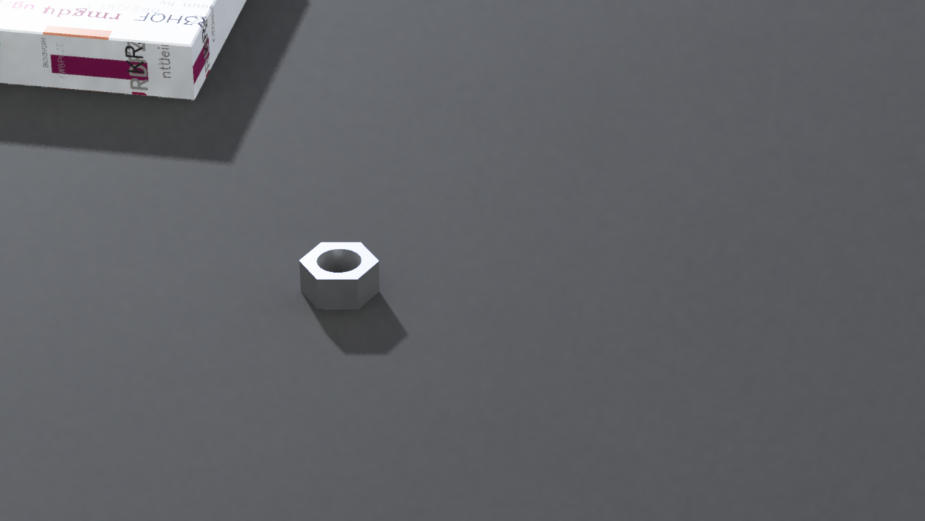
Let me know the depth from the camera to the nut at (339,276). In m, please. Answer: 1.3
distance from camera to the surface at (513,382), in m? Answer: 1.2
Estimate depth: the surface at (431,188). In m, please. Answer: 1.3
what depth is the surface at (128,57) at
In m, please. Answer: 1.4
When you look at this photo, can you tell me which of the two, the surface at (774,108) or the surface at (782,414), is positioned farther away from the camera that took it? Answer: surface at (774,108)
